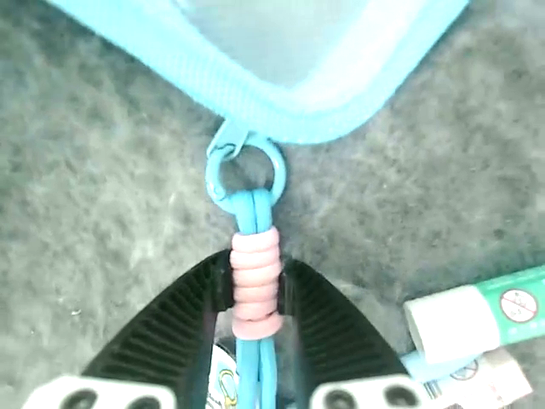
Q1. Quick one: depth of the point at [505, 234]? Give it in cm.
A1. The point at [505, 234] has a depth from the camera of 12.4 centimeters.

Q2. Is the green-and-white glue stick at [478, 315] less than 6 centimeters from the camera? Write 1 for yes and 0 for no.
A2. 0

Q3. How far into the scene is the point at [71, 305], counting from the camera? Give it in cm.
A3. The point at [71, 305] appears at a camera distance of 13.2 centimeters.

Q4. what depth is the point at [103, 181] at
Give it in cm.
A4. From the look of it, the point at [103, 181] is 11.7 centimeters from the camera.

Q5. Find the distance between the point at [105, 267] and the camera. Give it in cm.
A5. From the lens, the point at [105, 267] is about 12.7 centimeters away.

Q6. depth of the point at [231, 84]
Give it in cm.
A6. Looking through the camera, the point at [231, 84] is about 8.8 centimeters away.

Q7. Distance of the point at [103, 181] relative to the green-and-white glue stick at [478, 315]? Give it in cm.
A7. The direct distance between the green-and-white glue stick at [478, 315] and the point at [103, 181] works out to 12.0 centimeters.

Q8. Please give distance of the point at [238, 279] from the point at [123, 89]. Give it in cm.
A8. Measured in 3D, the distance from the point at [238, 279] to the point at [123, 89] is 6.4 centimeters.

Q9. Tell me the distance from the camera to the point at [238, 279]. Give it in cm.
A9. The camera sees the point at [238, 279] at a depth of 11.8 centimeters.

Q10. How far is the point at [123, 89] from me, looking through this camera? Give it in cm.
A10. Relative to the camera, the point at [123, 89] sits at a depth of 10.7 centimeters.

